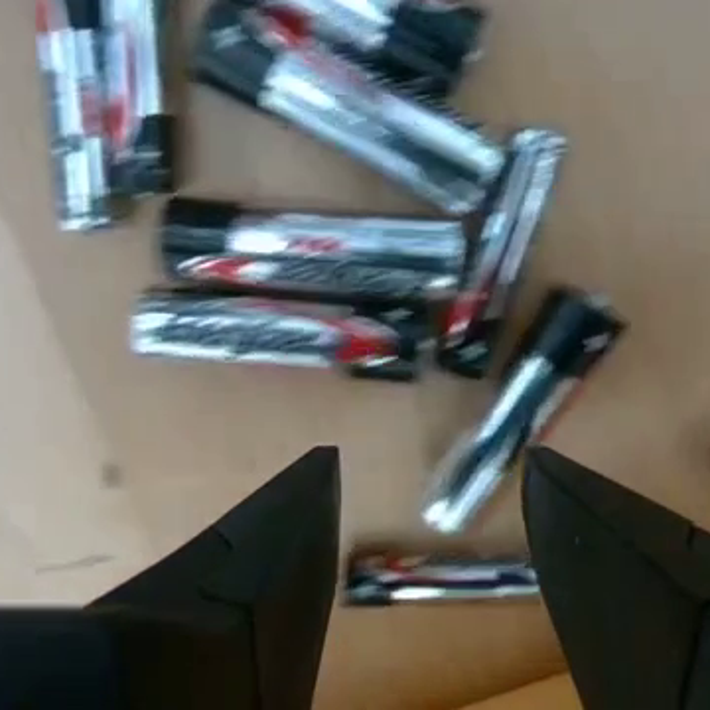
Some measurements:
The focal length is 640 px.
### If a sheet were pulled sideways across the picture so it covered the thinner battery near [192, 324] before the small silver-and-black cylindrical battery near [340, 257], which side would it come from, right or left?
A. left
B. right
A. left

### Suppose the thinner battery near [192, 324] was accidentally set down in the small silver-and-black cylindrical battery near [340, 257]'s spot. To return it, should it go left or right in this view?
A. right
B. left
B. left

